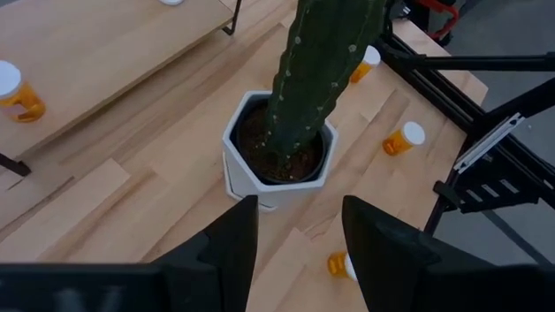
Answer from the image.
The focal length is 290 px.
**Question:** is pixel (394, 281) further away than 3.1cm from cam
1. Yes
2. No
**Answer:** 1

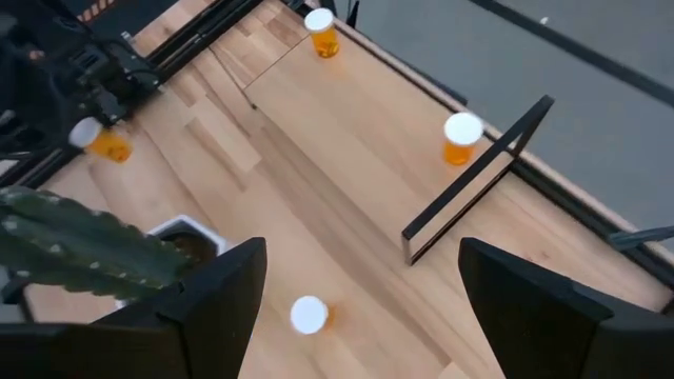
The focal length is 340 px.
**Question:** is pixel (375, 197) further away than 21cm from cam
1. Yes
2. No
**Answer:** 1

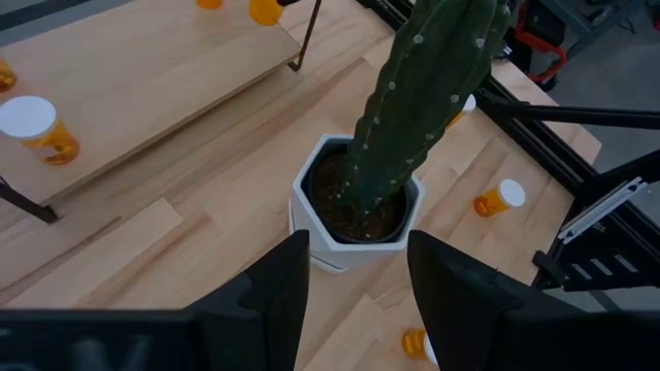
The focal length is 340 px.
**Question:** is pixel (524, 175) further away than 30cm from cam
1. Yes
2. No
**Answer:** 1

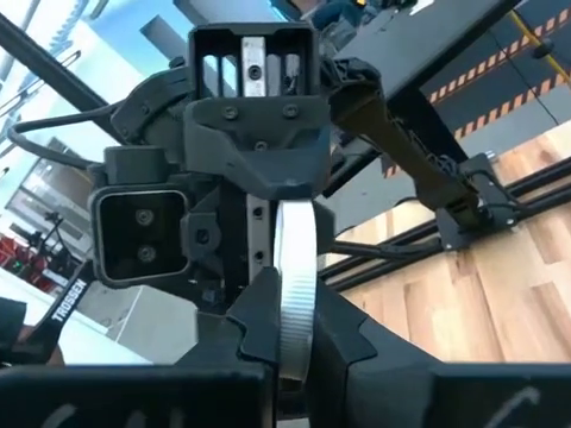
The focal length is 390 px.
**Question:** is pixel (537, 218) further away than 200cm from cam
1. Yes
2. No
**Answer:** 2

